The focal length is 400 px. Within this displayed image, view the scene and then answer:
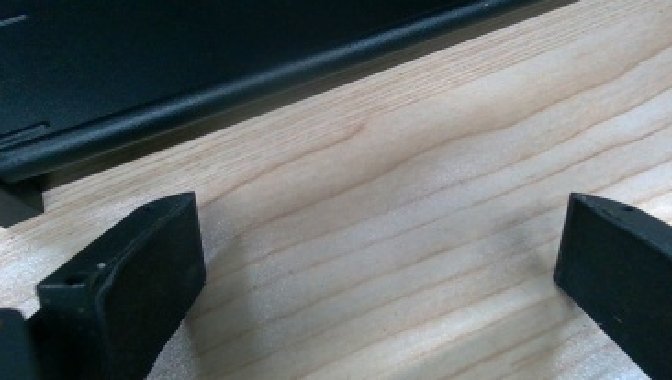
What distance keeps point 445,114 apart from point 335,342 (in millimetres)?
93

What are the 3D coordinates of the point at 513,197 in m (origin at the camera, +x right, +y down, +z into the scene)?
(0.064, 0.003, 0.142)

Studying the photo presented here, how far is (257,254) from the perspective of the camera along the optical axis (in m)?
0.14

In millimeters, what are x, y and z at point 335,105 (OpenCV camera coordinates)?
(0, -33, 158)

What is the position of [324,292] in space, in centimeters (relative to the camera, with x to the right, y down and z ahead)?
(-0.4, 3.4, 13.3)

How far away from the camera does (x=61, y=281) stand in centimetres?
6.3

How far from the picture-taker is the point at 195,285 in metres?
0.10

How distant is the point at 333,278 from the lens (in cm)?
13.4

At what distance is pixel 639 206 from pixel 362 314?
105mm

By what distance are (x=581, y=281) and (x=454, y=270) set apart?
0.143 feet

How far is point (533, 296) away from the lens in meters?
0.13

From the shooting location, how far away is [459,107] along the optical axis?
0.510ft

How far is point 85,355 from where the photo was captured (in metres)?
0.07

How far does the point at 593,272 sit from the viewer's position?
90 millimetres

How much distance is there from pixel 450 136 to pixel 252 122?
77 millimetres

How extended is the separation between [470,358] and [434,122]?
85 mm

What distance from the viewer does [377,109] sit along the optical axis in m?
0.16

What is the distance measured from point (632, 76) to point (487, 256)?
98mm
